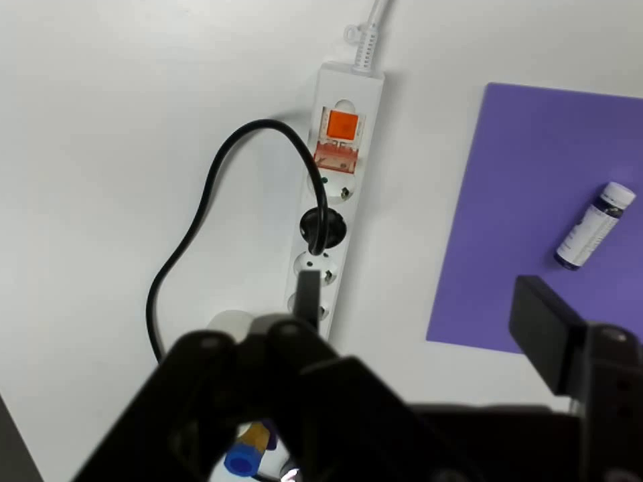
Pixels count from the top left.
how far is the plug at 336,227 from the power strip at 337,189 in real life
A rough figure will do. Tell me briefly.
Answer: The straight-line distance between the power strip at 337,189 and the plug at 336,227 is 3 centimeters.
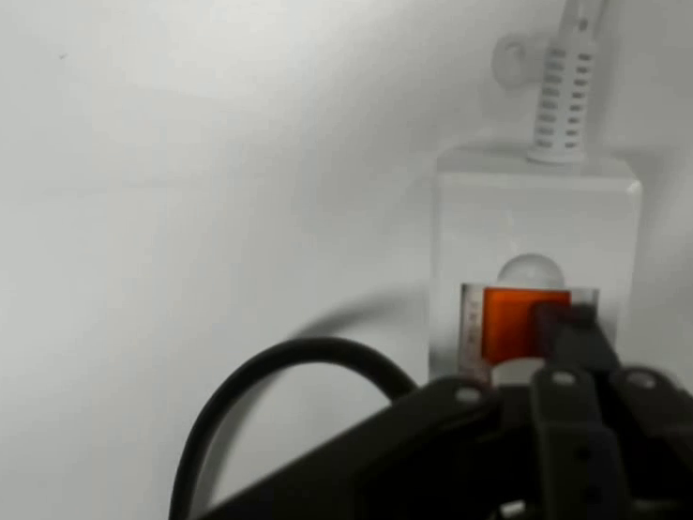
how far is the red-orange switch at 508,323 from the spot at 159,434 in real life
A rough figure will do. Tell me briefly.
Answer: The straight-line distance between the spot at 159,434 and the red-orange switch at 508,323 is 13 centimeters.
